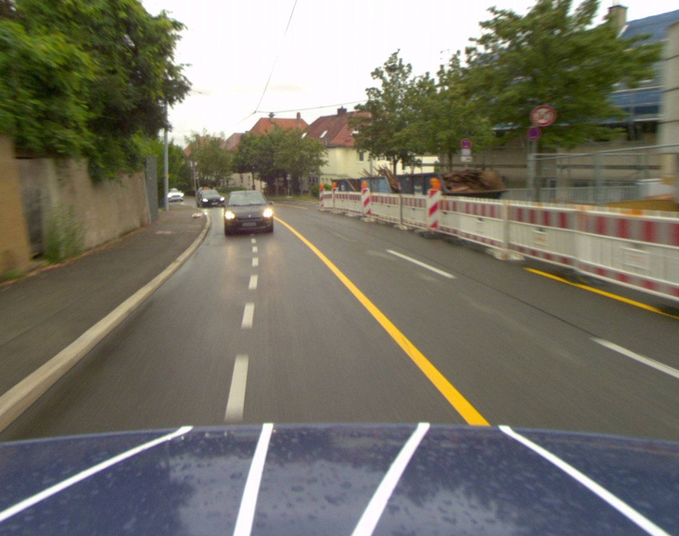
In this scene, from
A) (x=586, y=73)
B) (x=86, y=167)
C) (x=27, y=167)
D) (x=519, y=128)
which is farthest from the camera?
(x=519, y=128)

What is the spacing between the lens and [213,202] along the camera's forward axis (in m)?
35.7

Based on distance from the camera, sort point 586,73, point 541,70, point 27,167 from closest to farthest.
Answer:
point 27,167 → point 586,73 → point 541,70

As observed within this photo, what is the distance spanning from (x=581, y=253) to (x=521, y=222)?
1.58 meters

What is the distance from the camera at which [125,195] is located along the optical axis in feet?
45.1

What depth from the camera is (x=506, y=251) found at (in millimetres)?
9323

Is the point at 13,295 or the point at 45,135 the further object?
the point at 45,135

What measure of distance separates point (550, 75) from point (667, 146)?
480 cm

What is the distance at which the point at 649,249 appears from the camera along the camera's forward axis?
5.99 m

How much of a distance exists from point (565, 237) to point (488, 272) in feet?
8.02

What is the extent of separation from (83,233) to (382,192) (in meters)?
12.0

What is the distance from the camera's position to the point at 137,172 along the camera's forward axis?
1505 centimetres

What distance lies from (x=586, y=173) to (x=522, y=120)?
34.6ft

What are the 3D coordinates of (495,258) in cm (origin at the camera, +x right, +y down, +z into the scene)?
(292, -26, 963)

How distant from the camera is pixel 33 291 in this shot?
22.3 feet

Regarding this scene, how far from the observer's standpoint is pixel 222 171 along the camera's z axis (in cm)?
6269

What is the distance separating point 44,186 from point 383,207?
11274 mm

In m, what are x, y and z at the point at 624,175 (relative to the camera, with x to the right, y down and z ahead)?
(12.45, -4.32, 22.49)

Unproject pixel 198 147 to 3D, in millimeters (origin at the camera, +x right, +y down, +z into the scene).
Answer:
(-24408, -20501, 74083)

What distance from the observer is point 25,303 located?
238 inches

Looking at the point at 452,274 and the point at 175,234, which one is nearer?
the point at 452,274

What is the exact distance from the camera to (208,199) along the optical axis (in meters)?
35.7

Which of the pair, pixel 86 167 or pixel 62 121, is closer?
pixel 62 121
